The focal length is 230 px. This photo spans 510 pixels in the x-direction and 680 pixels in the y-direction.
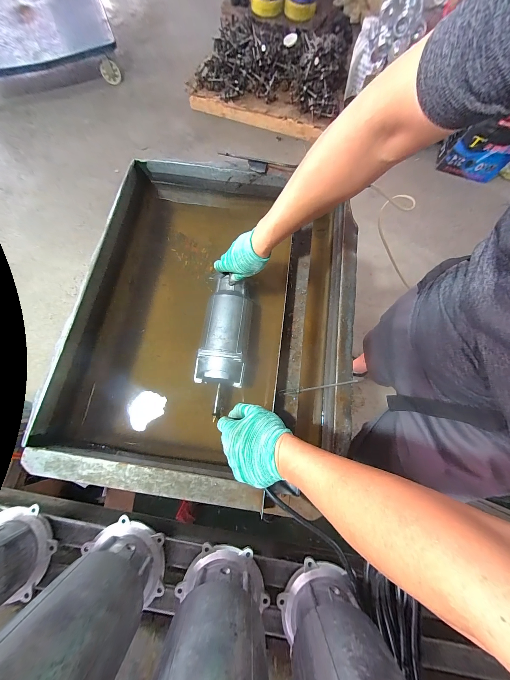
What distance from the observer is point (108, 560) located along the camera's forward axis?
29.5 centimetres

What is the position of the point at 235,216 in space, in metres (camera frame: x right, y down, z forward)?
(-0.060, -0.384, 0.708)

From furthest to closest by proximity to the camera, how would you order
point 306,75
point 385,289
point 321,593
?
point 306,75
point 385,289
point 321,593

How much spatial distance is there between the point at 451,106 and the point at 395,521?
0.359 meters

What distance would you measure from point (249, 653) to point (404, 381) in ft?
1.573

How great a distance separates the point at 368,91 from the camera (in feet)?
0.865

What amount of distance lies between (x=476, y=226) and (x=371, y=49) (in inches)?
52.06

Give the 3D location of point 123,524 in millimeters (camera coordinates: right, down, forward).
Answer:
(-213, 300, 369)

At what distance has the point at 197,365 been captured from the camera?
0.557 metres

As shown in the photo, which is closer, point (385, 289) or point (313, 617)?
point (313, 617)

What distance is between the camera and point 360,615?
0.947 ft

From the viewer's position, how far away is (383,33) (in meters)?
1.321

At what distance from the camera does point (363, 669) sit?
22.5cm

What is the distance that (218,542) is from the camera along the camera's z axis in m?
0.382

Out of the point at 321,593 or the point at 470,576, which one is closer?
the point at 470,576

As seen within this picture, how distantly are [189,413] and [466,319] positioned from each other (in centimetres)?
58.8

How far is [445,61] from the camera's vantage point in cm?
19.6

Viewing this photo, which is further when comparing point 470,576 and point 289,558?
point 289,558

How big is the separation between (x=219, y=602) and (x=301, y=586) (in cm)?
14.8

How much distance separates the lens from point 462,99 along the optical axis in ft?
0.655

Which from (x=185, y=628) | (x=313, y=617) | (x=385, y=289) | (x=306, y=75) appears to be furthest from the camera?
(x=306, y=75)

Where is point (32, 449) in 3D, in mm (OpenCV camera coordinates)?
(-403, 199, 412)

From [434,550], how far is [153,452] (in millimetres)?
511
